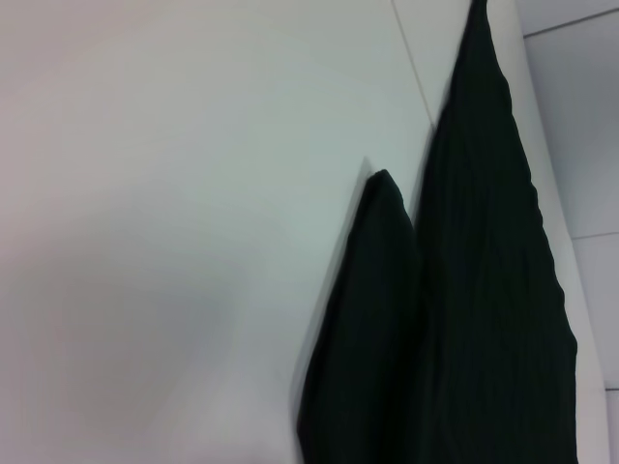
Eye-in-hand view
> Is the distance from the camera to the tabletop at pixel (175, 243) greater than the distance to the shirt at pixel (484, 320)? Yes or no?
No.
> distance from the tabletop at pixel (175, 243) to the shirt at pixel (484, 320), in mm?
319 mm.
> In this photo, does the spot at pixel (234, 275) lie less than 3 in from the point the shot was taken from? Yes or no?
No.
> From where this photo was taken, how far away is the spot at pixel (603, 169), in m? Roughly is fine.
0.96 m.
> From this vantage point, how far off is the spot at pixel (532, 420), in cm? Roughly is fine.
52 cm.
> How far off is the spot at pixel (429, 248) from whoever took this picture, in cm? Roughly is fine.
34 cm.
